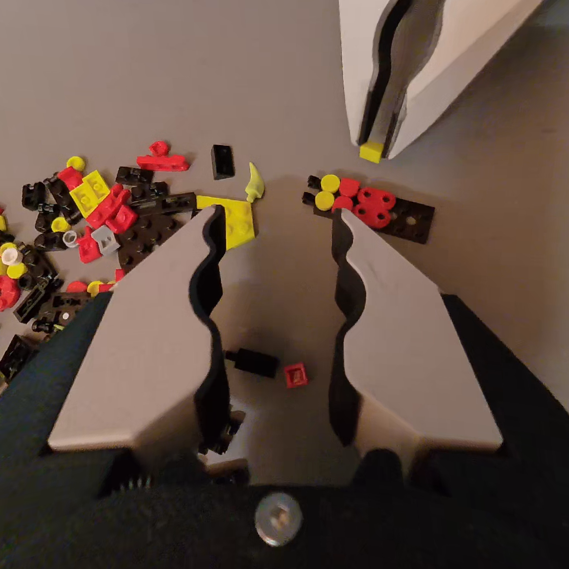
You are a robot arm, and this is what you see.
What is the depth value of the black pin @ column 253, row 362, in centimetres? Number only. 15.5
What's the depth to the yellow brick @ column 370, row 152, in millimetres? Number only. 149
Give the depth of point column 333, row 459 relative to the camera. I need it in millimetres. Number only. 150
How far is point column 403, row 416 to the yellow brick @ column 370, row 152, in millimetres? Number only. 110
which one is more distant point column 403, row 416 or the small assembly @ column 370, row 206 small assembly @ column 370, row 206
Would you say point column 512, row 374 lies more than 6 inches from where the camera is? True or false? false
